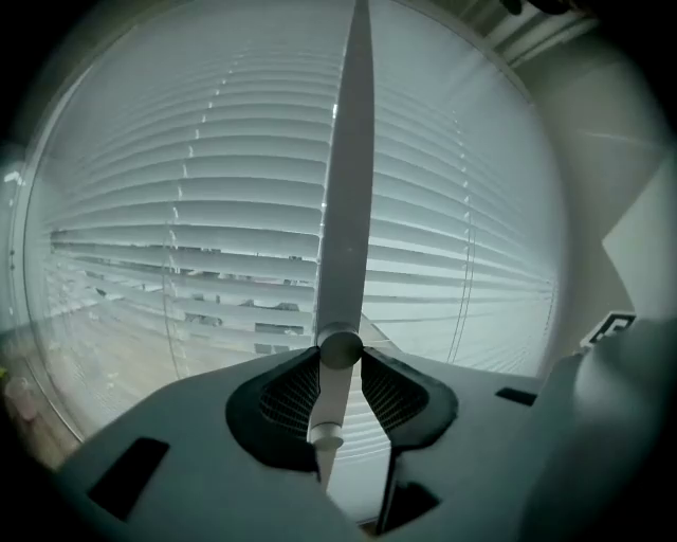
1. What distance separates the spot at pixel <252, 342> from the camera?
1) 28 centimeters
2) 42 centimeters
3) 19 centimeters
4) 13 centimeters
4)
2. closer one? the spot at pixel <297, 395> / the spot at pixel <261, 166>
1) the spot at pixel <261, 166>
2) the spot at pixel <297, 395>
2)
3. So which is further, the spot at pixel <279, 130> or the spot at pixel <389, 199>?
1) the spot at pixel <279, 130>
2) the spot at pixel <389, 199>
2)
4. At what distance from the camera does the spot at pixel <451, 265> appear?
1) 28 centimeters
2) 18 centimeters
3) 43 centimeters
2)
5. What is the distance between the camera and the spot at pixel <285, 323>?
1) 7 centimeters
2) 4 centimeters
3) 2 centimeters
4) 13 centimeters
4)
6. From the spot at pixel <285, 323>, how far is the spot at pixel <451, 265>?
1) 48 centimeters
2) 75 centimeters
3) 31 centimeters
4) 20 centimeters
4)
